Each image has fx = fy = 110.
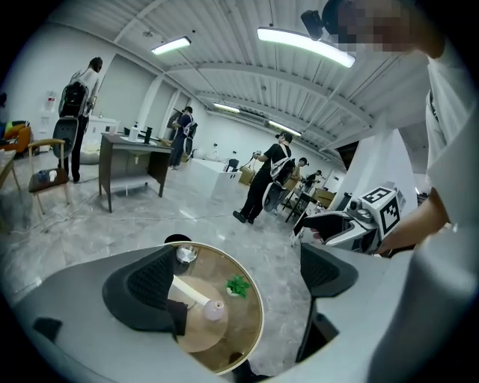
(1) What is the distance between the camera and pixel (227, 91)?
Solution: 10.3 ft
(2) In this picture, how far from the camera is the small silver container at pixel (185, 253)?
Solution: 1.6 ft
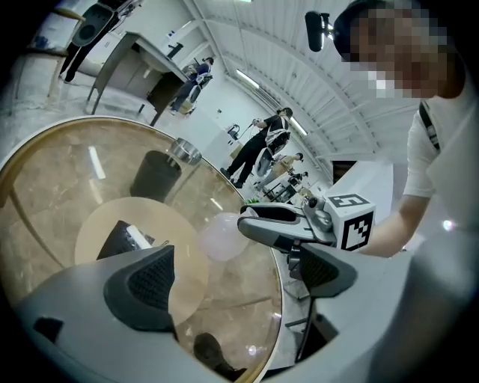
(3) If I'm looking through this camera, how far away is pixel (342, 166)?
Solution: 9.5 ft
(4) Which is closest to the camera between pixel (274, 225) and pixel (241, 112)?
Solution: Pixel (274, 225)
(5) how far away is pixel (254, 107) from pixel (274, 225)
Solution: 18.4 ft
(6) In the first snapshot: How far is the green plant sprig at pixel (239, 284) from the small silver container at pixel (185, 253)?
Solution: 0.9 ft
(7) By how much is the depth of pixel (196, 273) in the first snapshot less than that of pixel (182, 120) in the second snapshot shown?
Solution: 6.6 ft
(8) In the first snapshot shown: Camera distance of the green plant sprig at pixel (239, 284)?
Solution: 1.3 ft
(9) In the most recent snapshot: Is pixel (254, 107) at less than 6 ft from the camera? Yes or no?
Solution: No
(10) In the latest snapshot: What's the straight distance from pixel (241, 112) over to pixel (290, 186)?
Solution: 13.0 ft
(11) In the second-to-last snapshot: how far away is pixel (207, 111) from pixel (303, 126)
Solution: 14.7 ft
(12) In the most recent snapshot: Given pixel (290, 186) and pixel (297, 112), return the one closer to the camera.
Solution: Pixel (290, 186)
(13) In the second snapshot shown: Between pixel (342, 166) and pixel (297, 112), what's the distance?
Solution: 7.6 ft
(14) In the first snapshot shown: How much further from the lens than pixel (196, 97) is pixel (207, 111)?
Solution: 2.8 ft
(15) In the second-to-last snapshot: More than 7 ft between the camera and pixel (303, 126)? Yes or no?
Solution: Yes
